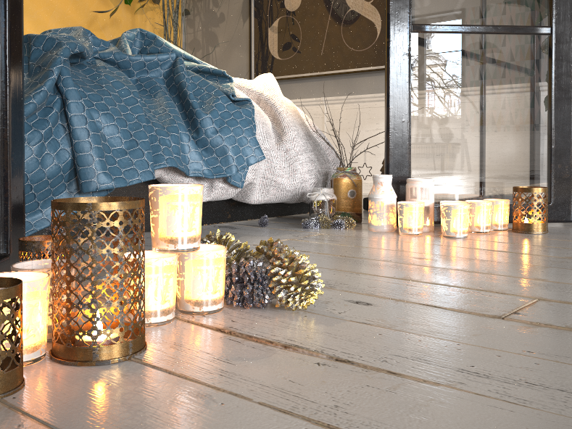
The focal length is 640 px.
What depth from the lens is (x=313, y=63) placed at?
13.1 ft

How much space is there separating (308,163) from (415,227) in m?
0.54

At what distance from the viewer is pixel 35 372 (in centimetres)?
74

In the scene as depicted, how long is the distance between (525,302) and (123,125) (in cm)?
116

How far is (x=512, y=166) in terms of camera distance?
214 cm

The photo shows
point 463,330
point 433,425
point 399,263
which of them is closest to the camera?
point 433,425

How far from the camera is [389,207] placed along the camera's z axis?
199cm

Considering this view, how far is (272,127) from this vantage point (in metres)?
2.34

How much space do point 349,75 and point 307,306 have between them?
9.81 ft

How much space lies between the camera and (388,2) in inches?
80.7

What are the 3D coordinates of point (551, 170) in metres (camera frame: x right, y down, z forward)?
(0.89, -0.15, 2.14)

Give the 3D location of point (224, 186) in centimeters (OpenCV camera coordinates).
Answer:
(-20, -9, 205)

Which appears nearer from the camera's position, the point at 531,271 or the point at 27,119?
the point at 531,271

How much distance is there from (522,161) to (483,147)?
144 mm

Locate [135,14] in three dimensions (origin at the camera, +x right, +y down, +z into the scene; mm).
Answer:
(-1060, -1408, 4436)

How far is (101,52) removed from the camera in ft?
6.63

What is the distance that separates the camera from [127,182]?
1.69 m

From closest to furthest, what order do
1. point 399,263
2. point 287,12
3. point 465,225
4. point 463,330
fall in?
point 463,330 < point 399,263 < point 465,225 < point 287,12

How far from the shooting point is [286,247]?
3.33ft

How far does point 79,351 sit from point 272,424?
0.28 metres

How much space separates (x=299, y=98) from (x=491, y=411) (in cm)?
362

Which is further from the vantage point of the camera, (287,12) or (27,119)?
(287,12)

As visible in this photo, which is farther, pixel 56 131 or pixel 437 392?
pixel 56 131
